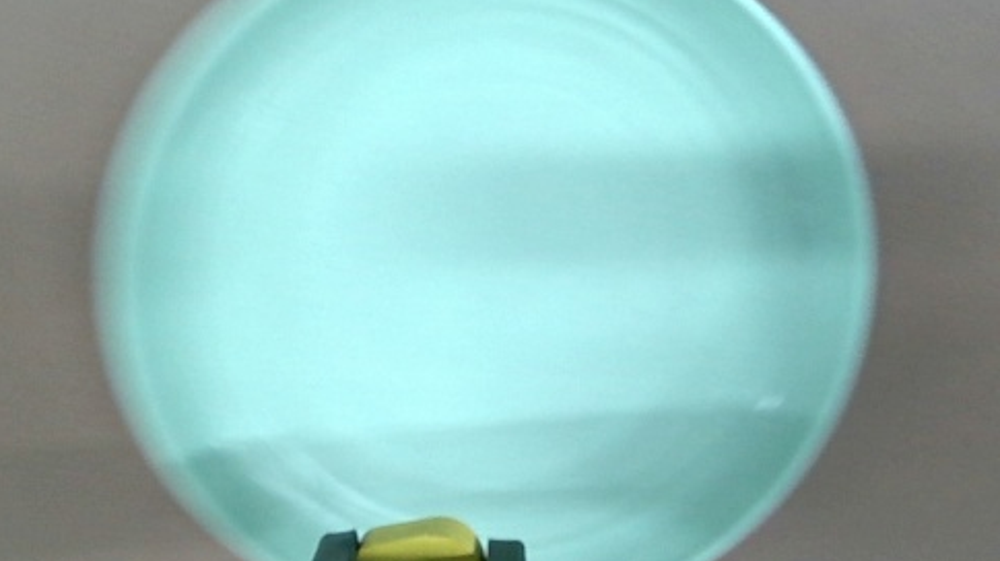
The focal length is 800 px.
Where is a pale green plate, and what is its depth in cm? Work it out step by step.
Position in the image: (485, 225)
Edge pixels: (101, 207), (871, 297)
Size in the image = sqrt((871 - 101)^2 + (297 - 207)^2) = 775 px
Real size ≈ 21.0 cm
Distance from the camera = focal length * real size / size in the image = 800 * 21.0 / 775 = 21.7 cm
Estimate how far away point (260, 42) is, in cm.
19.2
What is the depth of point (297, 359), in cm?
23.2
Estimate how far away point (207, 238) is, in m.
0.214
